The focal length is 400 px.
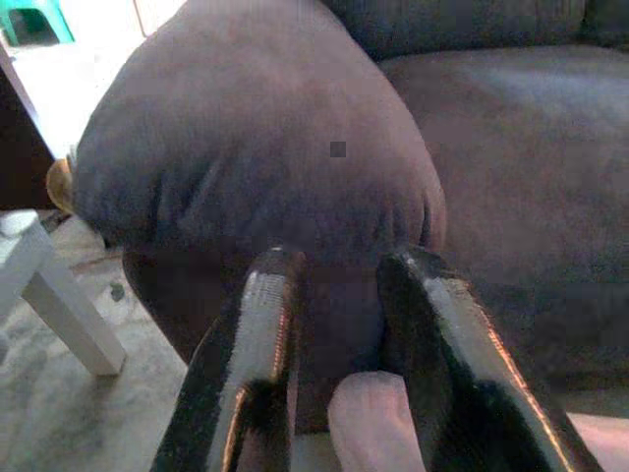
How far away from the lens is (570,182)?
14.75 inches

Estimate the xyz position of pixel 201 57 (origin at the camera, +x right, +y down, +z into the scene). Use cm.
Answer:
(-8.0, -11.8, 26.4)

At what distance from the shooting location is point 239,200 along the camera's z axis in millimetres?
219

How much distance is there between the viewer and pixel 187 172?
0.212 meters

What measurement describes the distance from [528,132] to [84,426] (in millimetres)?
785

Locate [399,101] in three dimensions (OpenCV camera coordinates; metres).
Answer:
(0.069, -0.116, 0.348)

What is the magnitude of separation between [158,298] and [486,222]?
0.286m

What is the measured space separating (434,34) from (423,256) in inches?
27.09

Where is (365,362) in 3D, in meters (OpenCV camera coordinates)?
(0.044, 0.128, 0.394)

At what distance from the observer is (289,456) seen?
0.069m

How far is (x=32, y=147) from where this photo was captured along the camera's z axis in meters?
0.921

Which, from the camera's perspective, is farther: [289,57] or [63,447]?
[63,447]

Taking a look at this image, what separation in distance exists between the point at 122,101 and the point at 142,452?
595mm

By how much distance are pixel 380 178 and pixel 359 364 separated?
22.6 cm

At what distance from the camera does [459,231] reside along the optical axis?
0.345 m

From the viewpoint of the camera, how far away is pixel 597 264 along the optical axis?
34.7 cm

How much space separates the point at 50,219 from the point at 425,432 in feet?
3.944

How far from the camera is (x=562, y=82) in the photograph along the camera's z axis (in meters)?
0.507

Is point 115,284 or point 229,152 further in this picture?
point 115,284

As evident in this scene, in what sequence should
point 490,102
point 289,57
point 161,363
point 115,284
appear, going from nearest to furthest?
point 289,57 < point 490,102 < point 161,363 < point 115,284

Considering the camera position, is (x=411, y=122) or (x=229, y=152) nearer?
(x=229, y=152)

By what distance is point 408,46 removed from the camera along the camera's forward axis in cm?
66.5

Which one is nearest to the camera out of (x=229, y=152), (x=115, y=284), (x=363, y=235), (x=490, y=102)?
(x=229, y=152)
